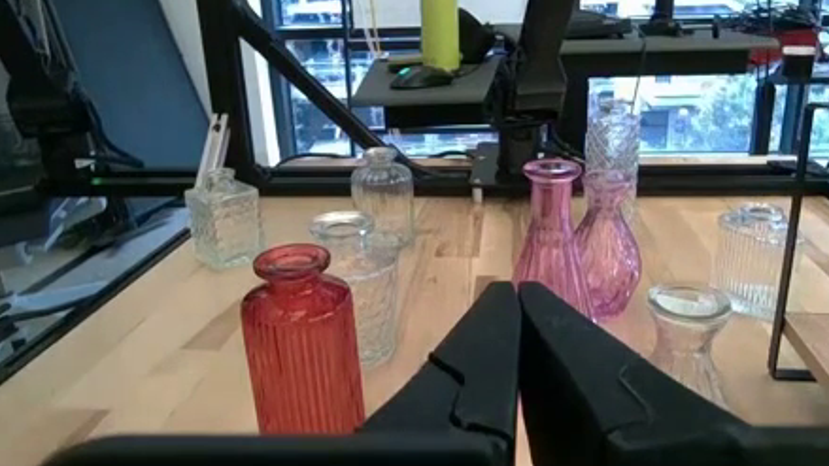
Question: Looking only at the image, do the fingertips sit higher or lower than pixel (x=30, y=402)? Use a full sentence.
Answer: In the image, the fingertips appear higher than pixel (x=30, y=402).

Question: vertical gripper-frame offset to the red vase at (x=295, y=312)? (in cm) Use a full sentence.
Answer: Viewed through the wrist-mounted camera, the red vase at (x=295, y=312) is displaced vertically from the gripper's boresight by 8.7 centimetres down.

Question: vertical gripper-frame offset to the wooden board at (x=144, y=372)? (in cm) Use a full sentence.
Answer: Viewed through the wrist-mounted camera, the wooden board at (x=144, y=372) is displaced vertically from the gripper's boresight by 20.7 centimetres down.

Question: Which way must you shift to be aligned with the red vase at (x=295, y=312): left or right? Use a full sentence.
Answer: The red vase at (x=295, y=312) is positioned to the gripper's left.

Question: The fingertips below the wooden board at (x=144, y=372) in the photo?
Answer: No.

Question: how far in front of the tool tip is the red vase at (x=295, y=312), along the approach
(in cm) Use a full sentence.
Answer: Projected onto the approach axis, the distance from the fingertips to the red vase at (x=295, y=312) comes to 14.3 centimetres.

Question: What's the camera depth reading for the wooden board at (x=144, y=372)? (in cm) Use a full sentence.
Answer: The distance between the lens and the wooden board at (x=144, y=372) is 42.8 centimetres.

